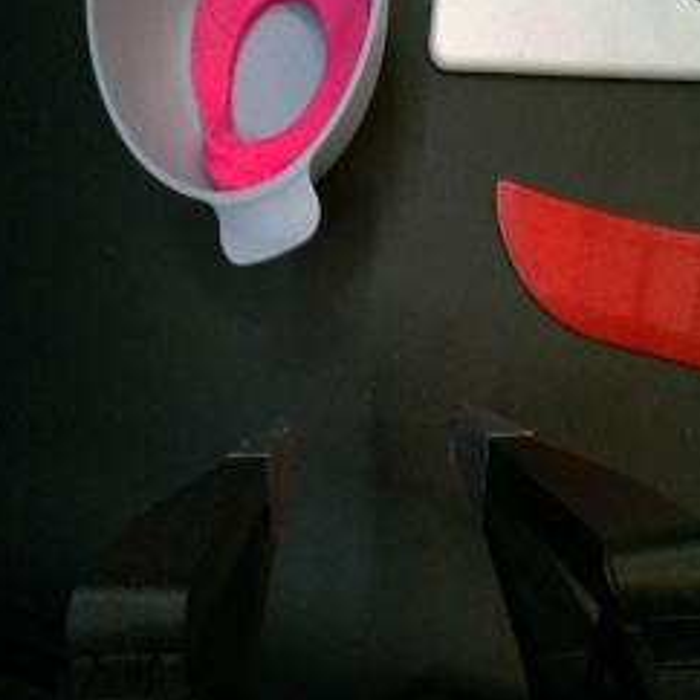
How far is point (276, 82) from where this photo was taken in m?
0.218

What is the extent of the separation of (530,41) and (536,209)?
0.054m

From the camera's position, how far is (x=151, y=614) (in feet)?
0.228

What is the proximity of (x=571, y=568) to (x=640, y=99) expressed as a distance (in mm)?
175

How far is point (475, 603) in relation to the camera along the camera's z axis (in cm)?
21.0

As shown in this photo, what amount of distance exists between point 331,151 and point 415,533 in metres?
0.136

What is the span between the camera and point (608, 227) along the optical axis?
19.3cm

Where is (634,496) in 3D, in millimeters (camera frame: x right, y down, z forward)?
(54, 21, 83)

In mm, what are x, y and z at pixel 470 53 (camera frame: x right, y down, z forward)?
(53, -98, 200)

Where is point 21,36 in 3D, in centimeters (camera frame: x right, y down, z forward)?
(-18.8, -13.5, 26.3)

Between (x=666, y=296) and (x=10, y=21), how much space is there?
36.0 cm

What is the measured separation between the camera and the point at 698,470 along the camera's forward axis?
188mm

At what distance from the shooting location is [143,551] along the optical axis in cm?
7.8

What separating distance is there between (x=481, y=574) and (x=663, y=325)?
115mm

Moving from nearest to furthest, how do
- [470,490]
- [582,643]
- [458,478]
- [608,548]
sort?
1. [608,548]
2. [582,643]
3. [470,490]
4. [458,478]

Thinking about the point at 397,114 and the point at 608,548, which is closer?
the point at 608,548

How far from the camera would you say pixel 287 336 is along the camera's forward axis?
0.752 feet

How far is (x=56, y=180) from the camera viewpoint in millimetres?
260

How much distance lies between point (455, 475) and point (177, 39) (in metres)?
0.206

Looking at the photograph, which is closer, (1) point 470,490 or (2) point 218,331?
(1) point 470,490

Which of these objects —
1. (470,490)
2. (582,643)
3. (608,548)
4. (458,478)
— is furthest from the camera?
(458,478)

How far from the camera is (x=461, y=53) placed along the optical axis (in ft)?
0.659

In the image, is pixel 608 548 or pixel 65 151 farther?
pixel 65 151
